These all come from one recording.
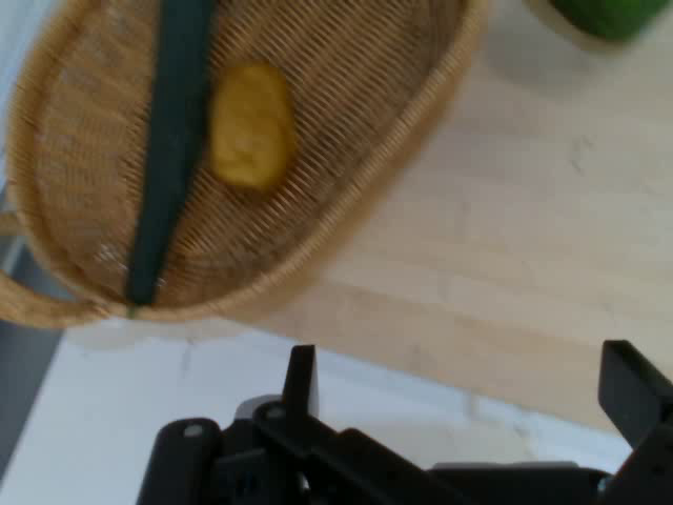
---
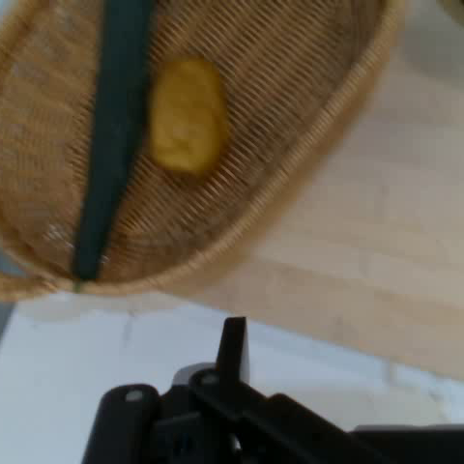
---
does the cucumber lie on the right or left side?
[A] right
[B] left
[B]
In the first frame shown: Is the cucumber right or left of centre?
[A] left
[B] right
[A]
